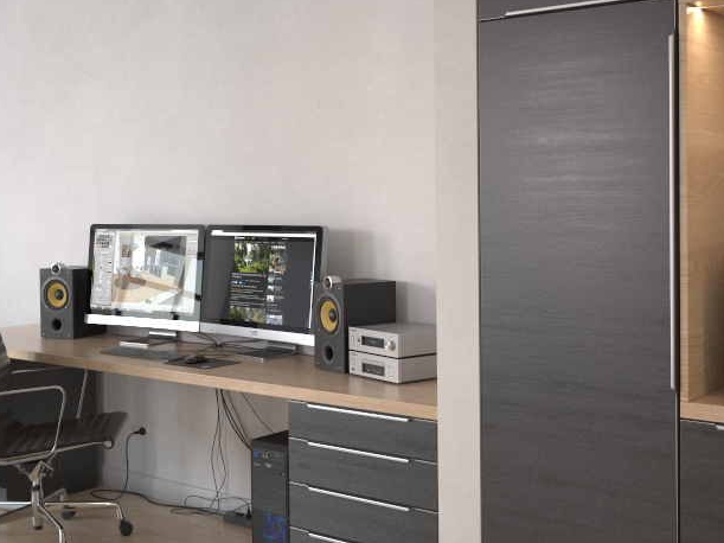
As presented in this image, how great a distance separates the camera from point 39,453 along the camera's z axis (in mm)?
4062

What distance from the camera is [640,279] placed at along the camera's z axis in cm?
278

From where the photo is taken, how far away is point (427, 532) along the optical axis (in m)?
3.27

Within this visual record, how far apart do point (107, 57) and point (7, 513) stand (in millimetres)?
2161

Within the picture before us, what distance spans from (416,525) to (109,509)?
2014 mm

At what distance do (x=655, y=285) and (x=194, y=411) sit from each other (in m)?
2.61

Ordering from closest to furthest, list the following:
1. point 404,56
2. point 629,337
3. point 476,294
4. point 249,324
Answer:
point 629,337
point 476,294
point 404,56
point 249,324

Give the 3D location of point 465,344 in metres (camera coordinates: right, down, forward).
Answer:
(0.31, 0.22, 3.14)

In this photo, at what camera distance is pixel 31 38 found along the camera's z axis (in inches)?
213

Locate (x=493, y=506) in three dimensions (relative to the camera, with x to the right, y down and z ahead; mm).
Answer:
(386, 688, 3115)

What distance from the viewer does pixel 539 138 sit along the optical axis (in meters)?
2.94

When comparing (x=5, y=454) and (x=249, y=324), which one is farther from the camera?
(x=249, y=324)

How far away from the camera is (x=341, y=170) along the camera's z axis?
4.17 metres

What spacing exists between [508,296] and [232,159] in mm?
1887

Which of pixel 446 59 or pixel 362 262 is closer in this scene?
pixel 446 59

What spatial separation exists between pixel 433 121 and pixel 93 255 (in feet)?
6.23

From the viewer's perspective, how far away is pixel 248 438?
4.58m

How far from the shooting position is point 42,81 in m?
5.38

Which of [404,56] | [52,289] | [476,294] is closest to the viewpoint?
[476,294]

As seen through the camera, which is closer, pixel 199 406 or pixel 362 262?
pixel 362 262

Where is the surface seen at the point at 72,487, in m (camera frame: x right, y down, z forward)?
(-1.38, 1.03, 5.06)

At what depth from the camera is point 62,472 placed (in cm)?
501

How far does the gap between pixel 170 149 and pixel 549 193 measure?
2.36 meters
